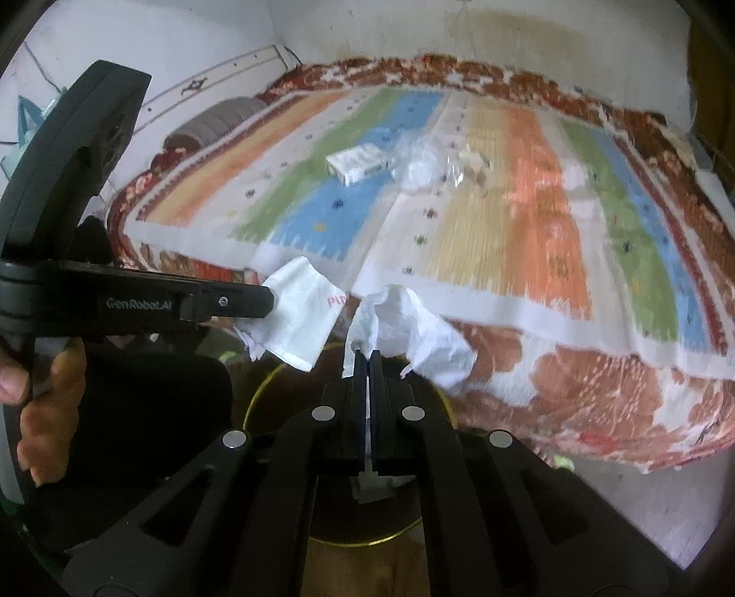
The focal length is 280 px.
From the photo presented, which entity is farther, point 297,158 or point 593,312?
point 297,158

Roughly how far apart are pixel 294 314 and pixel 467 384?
8.89 inches

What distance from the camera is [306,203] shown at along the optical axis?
42.7 centimetres

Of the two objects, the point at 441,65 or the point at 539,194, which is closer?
the point at 539,194

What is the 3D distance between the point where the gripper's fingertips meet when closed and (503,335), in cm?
19.2

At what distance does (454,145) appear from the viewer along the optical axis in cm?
49.4

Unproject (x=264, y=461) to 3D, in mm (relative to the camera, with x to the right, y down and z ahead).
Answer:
(-28, 48, 66)

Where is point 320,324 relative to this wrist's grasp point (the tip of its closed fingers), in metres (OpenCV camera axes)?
(-0.029, -0.015, 0.045)

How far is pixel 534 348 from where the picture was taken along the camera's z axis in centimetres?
25.1

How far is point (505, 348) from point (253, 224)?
39.2 centimetres

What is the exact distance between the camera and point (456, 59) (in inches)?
34.25

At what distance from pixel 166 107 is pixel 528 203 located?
125.9 centimetres

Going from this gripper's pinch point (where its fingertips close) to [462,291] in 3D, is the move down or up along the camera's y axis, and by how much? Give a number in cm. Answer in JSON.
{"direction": "up", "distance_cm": 3.5}

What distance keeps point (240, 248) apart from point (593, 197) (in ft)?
2.045

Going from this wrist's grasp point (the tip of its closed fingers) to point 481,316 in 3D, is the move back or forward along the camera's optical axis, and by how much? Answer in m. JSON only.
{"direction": "forward", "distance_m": 0.142}

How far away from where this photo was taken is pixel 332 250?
35.7 cm

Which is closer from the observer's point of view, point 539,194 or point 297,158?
point 539,194

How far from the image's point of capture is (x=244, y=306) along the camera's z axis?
0.458 feet

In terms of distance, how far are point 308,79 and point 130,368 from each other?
1.326 m

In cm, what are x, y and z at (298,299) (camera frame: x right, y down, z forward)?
(-4.1, 0.5, 17.5)

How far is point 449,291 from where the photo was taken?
29.3 centimetres

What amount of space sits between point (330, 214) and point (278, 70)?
1339 millimetres

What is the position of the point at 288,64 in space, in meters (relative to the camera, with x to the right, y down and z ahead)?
(-0.415, -1.238, 1.134)

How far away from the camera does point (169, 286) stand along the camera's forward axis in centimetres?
7.9

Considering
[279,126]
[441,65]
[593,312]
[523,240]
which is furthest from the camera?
[441,65]

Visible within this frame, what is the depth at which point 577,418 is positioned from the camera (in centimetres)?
24.0

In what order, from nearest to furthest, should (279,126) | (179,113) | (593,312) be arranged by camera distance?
(593,312)
(279,126)
(179,113)
